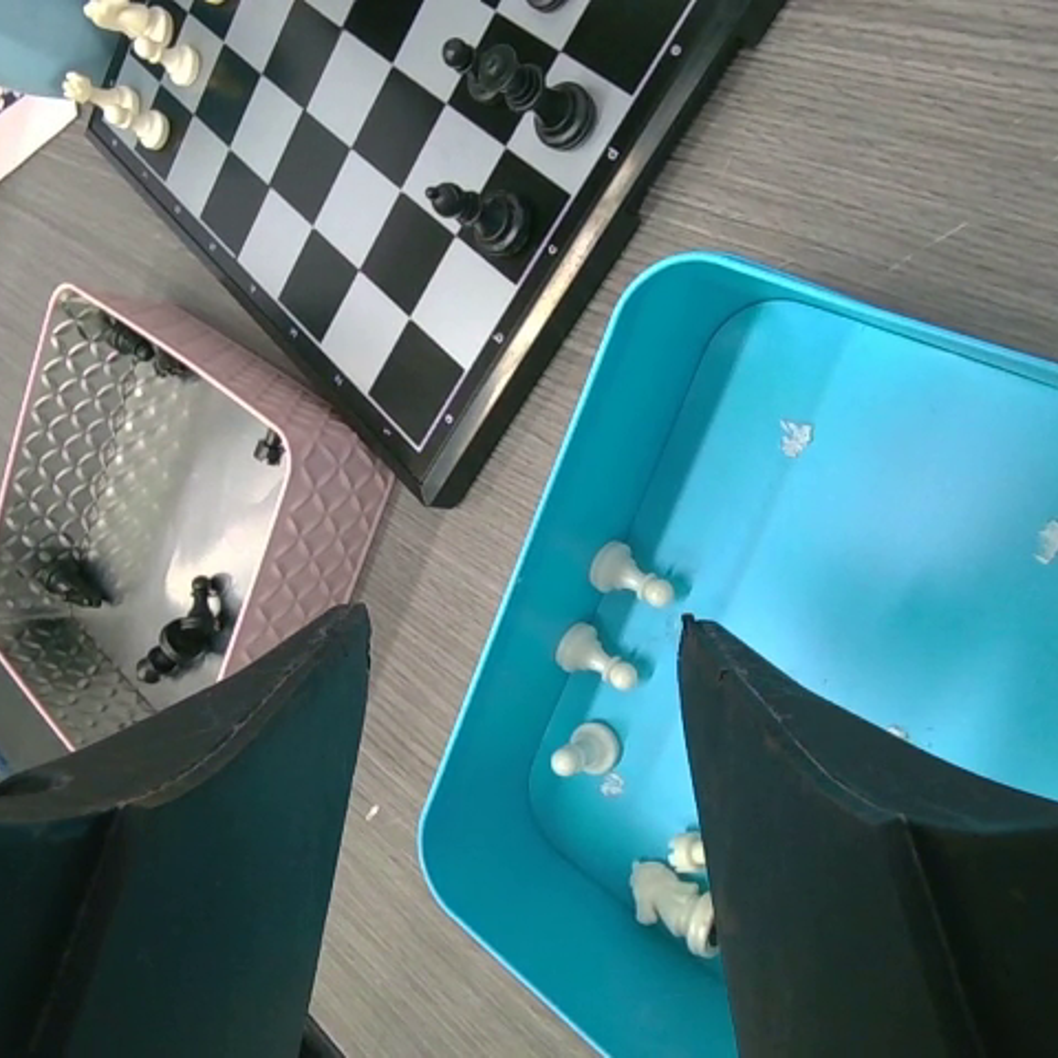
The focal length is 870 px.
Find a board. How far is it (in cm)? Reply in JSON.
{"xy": [316, 131], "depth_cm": 31.8}
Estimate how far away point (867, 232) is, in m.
0.226
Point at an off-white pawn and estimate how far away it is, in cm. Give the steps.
Location: (613, 571)
Edge pixels: (598, 555), (657, 607)
Apparent size = sqrt((657 - 598)^2 + (607 - 555)^2) = 79 px
Physical size: about 2.3 cm
Depth = focal length * physical size / apparent size = 870 * 2.3 / 79 = 25.3 cm
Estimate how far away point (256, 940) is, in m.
0.090
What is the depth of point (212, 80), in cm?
35.4
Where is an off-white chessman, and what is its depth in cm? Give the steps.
Location: (120, 104)
Edge pixels: (68, 73), (166, 137)
Apparent size = sqrt((166 - 68)^2 + (137 - 73)^2) = 117 px
Physical size: about 4.8 cm
Depth = focal length * physical size / apparent size = 870 * 4.8 / 117 = 35.7 cm
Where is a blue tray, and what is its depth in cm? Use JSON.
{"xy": [869, 556], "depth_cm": 22.5}
